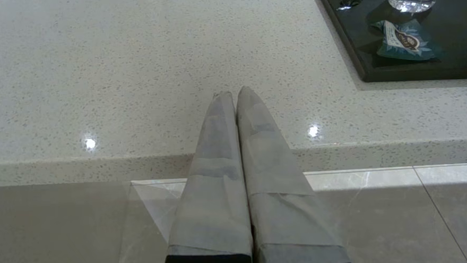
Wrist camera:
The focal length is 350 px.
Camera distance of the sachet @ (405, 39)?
45.6cm.
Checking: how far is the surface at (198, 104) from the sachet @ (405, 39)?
27.8cm.
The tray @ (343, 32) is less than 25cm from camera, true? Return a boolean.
False
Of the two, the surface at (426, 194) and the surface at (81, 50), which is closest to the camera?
The surface at (81, 50).
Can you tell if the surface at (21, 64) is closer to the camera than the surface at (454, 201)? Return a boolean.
True
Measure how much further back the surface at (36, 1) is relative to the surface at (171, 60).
12.8cm.
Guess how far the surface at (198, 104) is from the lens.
38.6cm.
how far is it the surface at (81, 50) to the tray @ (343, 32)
35.5cm.
